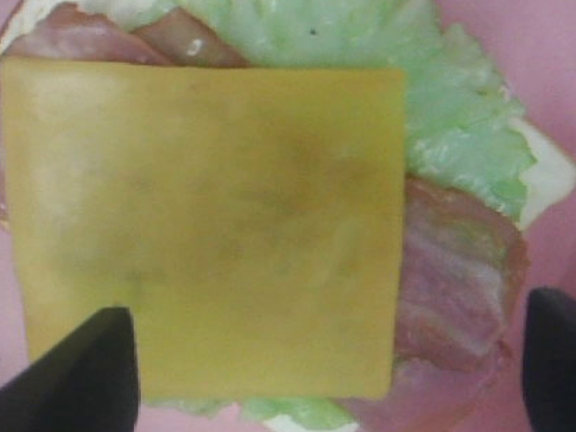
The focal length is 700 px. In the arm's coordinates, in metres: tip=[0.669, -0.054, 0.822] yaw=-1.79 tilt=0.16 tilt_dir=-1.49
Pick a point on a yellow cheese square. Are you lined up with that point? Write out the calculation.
Yellow cheese square: at (222, 202)
Where the gripper would land: (290, 254)
Error right in the picture ≈ -0.014 m
Error up in the picture ≈ 0.014 m
Picture right, in the arm's axes = (cos(yaw), sin(yaw)) = (cos(-1.79), sin(-1.79)) = (-0.217, -0.976)
Picture up, in the arm's axes = (-sin(yaw), cos(yaw)) = (0.976, -0.217)
Move = error right × picture right + error up × picture up = -0.014 × (-0.217, -0.976) + 0.014 × (0.976, -0.217) = (0.017, 0.011) m
Goal = tip + move = (0.669, -0.054) + (0.017, 0.011) = (0.686, -0.043) m
Distance to move = √(0.017² + 0.011²) = 0.02025 m
Lined up (within 0.02 m)? 0.02025 ≥ 0.02, so no
